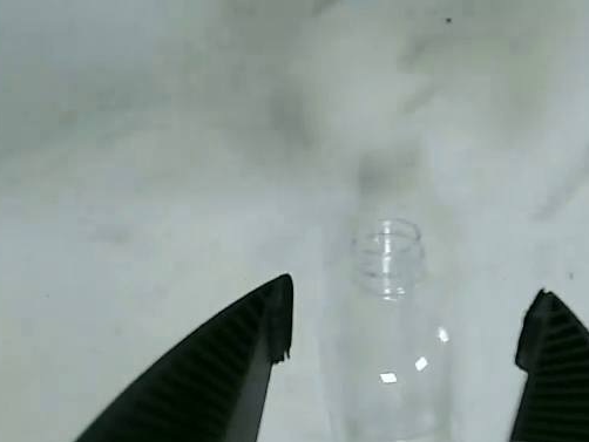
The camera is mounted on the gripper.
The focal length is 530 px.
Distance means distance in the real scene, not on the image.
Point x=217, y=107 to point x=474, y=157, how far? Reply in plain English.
The straight-line distance between point x=217, y=107 and point x=474, y=157 is 7.6 centimetres.
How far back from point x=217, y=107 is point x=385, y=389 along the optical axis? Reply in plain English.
The depth gap between point x=217, y=107 and the farther point x=385, y=389 is 4.0 centimetres.
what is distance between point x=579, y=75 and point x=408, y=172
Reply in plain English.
The direct distance between point x=579, y=75 and point x=408, y=172 works out to 5.3 centimetres.
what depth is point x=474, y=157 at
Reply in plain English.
Point x=474, y=157 appears at a camera distance of 15.3 centimetres.
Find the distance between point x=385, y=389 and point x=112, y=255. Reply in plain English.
Going straight from point x=385, y=389 to point x=112, y=255 covers 10.8 centimetres.
